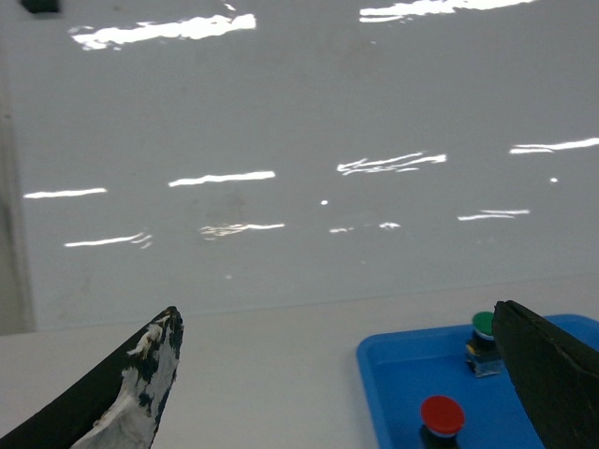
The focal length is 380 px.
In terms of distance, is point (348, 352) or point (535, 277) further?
point (535, 277)

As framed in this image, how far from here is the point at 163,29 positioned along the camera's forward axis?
593 mm

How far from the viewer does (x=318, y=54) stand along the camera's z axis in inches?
23.77

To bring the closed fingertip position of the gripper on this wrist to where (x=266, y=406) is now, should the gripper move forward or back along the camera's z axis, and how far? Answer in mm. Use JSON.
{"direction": "forward", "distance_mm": 346}

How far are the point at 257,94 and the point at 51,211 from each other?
387mm

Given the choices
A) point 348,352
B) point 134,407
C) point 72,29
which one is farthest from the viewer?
point 72,29

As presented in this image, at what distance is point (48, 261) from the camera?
61.0cm

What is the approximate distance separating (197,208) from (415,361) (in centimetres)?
40.4

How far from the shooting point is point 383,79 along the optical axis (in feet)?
2.005

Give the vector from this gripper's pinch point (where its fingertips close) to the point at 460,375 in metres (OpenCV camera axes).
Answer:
(0.175, 0.152, 0.355)

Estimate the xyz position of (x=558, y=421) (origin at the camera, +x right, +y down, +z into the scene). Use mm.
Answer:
(52, 40, 79)

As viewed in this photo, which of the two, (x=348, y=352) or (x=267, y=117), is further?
(x=267, y=117)

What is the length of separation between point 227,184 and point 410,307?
13.94 inches

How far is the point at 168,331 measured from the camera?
8.7 centimetres

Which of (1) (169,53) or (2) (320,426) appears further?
(1) (169,53)

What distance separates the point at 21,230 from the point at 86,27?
34.2cm

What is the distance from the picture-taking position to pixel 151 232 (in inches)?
24.30

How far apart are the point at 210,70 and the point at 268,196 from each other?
222 mm

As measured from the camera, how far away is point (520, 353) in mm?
89

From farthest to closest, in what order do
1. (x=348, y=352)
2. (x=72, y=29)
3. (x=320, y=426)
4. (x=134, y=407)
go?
(x=72, y=29) → (x=348, y=352) → (x=320, y=426) → (x=134, y=407)

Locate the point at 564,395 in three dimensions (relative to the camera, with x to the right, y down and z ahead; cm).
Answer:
(5.2, 3.3, 7.6)

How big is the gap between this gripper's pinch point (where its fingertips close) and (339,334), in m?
0.467

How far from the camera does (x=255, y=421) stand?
43.0 centimetres

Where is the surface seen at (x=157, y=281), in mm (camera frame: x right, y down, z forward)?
(-250, 81, 621)

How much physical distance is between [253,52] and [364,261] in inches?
15.16

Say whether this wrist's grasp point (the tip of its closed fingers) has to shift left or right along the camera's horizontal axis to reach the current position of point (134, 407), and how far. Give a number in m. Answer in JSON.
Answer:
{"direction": "left", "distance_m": 0.043}

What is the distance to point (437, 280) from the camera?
64.0cm
